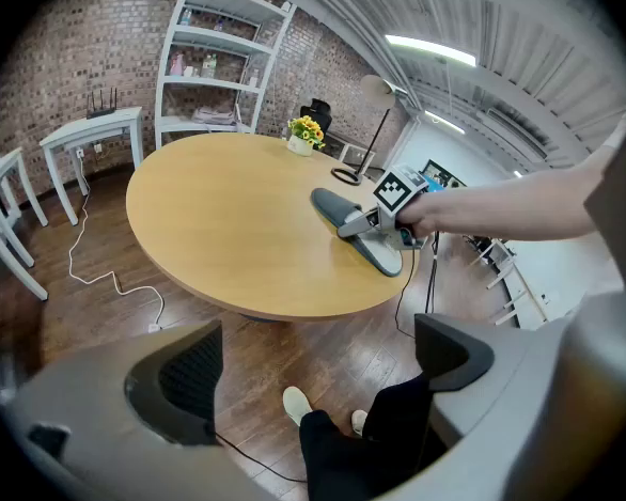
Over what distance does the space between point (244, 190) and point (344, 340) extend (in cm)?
110.0

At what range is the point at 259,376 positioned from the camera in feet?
2.39

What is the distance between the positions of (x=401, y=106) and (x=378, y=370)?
7.56 metres

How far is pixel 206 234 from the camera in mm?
262

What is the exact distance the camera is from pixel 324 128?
1.98 metres

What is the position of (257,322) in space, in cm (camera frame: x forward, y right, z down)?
(93.0, -33.8, 44.3)

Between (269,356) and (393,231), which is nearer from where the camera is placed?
(393,231)

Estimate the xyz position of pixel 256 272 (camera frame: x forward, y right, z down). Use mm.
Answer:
(254, -91, 37)

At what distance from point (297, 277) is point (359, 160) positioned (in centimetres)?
596.6

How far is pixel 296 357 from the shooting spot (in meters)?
0.87

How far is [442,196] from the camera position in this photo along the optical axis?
8.88 inches

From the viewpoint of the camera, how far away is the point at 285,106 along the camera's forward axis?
216.9 centimetres

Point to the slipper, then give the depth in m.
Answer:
(333, 204), 0.435 m

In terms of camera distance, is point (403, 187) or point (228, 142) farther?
point (228, 142)

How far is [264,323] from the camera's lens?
94.1 cm

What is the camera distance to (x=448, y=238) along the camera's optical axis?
13.209 ft

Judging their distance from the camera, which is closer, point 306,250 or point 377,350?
point 306,250

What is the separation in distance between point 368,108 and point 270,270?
5.30 m
